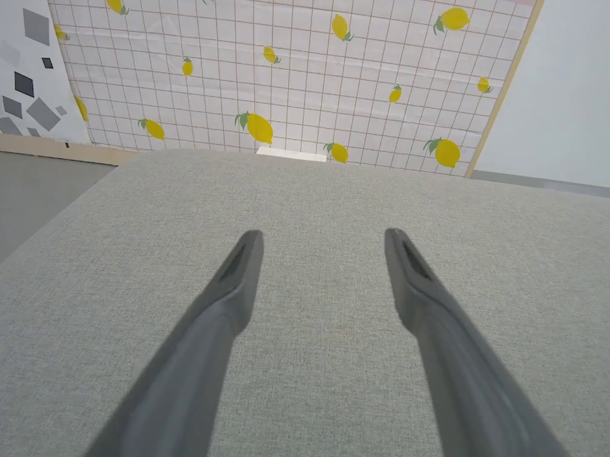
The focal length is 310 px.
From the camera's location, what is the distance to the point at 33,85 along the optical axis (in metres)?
0.94

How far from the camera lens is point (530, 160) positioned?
3.719 feet

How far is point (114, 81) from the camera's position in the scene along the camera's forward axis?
910 mm

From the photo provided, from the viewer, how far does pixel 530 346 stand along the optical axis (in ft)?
0.78

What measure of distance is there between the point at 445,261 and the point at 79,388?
31.2 centimetres

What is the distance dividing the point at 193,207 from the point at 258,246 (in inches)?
10.74

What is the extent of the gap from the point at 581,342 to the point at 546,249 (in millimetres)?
121

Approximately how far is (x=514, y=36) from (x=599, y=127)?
605 millimetres

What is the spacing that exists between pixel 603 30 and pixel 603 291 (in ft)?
3.52

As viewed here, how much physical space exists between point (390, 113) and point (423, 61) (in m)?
0.16

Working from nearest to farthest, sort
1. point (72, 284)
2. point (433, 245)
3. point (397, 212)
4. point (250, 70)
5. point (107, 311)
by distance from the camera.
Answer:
1. point (107, 311)
2. point (72, 284)
3. point (433, 245)
4. point (397, 212)
5. point (250, 70)

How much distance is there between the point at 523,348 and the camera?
23.7cm

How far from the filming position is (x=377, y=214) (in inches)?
14.19

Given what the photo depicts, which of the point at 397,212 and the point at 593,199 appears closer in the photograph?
the point at 397,212

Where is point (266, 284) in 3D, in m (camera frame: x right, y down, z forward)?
(-0.033, 0.048, 0.269)

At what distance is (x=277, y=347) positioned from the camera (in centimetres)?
22.7

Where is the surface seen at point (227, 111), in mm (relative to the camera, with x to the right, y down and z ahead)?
(-238, -362, 938)

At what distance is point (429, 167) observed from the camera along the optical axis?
99.2cm

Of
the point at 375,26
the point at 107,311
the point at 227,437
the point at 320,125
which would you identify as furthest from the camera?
the point at 320,125

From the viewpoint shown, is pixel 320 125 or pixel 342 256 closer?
pixel 342 256

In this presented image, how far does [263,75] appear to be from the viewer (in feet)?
2.83

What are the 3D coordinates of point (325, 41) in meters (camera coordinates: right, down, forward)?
(0.054, -0.499, 0.797)
